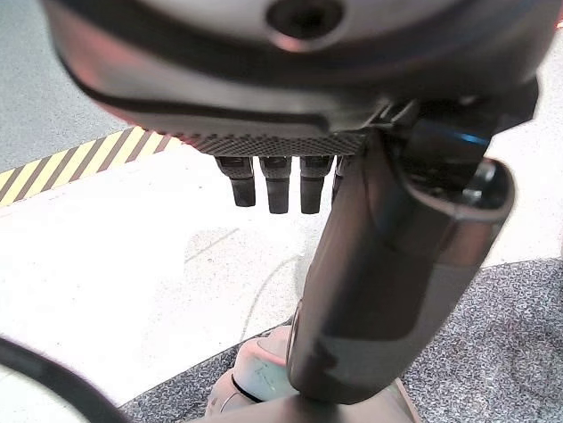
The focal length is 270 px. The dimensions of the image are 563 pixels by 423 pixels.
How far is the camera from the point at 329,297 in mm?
95

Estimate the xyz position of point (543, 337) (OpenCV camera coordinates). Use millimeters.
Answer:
(451, 216, 425)

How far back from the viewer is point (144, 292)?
53.2 cm

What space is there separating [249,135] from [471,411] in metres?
0.58

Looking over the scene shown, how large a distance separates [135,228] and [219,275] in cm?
20.4

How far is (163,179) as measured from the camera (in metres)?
0.59

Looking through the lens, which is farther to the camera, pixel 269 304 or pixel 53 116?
pixel 53 116

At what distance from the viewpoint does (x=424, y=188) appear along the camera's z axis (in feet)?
0.21

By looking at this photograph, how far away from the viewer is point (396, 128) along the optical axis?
0.07 metres

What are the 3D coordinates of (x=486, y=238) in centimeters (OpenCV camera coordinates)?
(5.2, 0.7, 6.6)

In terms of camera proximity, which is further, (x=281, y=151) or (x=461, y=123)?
(x=281, y=151)

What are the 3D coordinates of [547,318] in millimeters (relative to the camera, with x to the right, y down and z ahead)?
(462, 185, 432)

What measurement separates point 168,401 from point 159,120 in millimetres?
563

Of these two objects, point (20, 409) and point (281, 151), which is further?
point (20, 409)

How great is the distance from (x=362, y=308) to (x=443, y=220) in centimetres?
4.0

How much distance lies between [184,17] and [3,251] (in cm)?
79.1

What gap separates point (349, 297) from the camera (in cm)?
8.8

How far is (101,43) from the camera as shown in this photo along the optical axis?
52 millimetres

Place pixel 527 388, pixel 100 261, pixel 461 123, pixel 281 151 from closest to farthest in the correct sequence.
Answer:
pixel 461 123 < pixel 281 151 < pixel 527 388 < pixel 100 261

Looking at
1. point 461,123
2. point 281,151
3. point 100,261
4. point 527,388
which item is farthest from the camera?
point 100,261

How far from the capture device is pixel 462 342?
0.43 m

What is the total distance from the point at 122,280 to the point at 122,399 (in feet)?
0.69

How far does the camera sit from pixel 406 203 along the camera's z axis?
0.06 m
